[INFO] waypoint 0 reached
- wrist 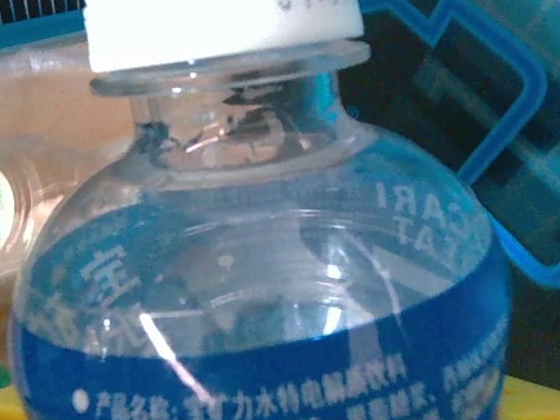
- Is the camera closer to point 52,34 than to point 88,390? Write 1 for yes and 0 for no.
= 0
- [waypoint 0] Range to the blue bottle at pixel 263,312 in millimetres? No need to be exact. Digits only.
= 52
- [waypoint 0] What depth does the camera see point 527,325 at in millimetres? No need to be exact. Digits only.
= 477
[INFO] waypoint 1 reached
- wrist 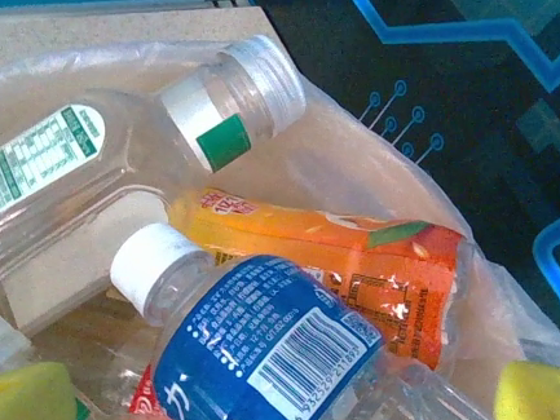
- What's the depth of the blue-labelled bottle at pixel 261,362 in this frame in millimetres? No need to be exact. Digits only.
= 135
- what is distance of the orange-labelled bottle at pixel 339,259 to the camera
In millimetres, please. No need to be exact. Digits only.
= 191
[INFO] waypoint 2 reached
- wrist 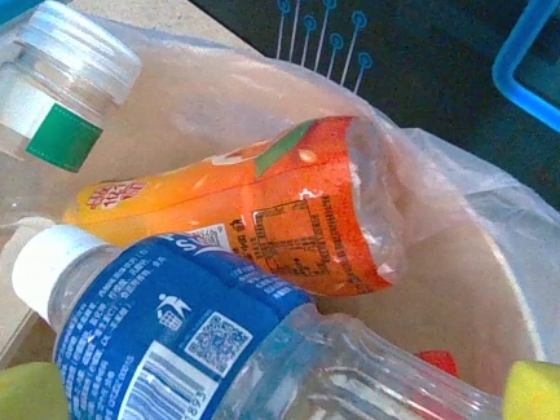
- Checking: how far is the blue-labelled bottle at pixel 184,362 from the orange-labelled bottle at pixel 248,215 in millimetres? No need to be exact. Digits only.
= 60
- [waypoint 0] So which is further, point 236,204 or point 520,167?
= point 520,167
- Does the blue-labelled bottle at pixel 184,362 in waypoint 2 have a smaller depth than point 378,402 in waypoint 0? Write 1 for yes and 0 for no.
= 0
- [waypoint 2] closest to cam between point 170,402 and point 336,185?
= point 170,402
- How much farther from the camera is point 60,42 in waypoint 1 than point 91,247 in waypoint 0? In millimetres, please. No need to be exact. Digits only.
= 523
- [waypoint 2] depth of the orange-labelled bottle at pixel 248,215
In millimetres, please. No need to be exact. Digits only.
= 163
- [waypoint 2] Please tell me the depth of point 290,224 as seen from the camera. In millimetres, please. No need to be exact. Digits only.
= 158
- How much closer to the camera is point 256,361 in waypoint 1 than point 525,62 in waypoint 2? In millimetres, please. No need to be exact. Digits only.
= 248
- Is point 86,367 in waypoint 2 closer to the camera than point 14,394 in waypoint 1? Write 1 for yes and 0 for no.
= 0
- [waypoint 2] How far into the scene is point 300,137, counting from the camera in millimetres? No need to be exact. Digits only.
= 165
